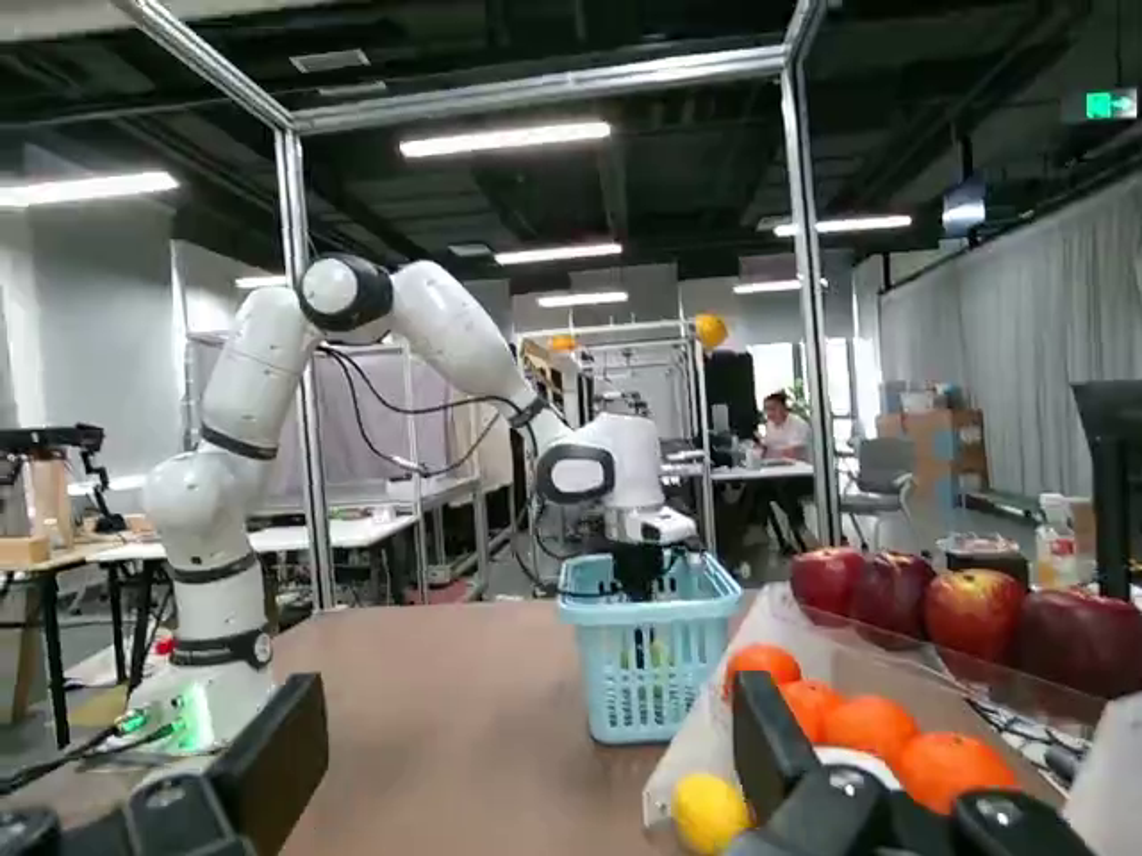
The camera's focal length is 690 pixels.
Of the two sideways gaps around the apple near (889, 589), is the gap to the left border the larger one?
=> Yes
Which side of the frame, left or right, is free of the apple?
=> Left
